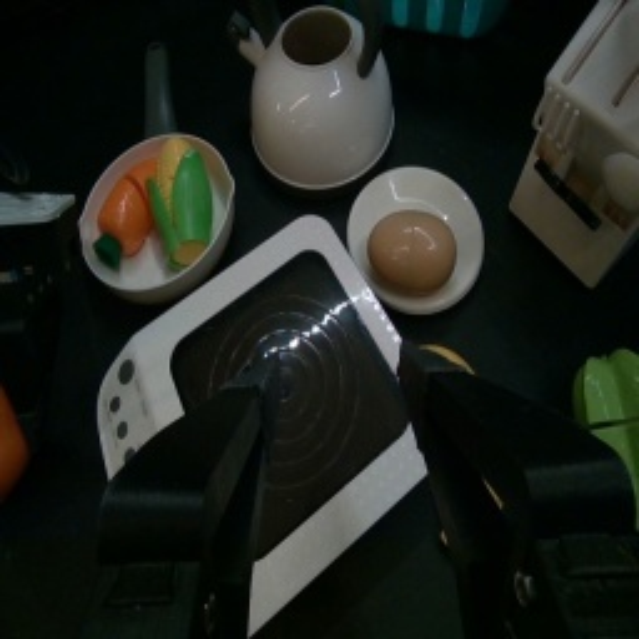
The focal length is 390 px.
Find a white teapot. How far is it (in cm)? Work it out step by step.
Position in the image: (320, 101)
Endpoints: (250, 106), (391, 89)
Apparent size = √((391 − 250)² + (106 − 89)²) = 142 px
Physical size ≈ 10.3 cm
Distance from the camera = focal length × physical size / apparent size = 390 × 10.3 / 142 = 28.3 cm
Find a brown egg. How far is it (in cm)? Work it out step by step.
Position in the image: (413, 245)
Endpoints: (368, 254), (455, 254)
Apparent size = 455 − 368 = 87 px
Physical size ≈ 5.2 cm
Distance from the camera = focal length × physical size / apparent size = 390 × 5.2 / 87 = 23.3 cm
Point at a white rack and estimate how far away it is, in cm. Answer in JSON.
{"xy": [587, 126], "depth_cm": 18.7}
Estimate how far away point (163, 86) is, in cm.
30.7
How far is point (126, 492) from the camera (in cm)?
7.1
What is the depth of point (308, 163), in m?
0.275
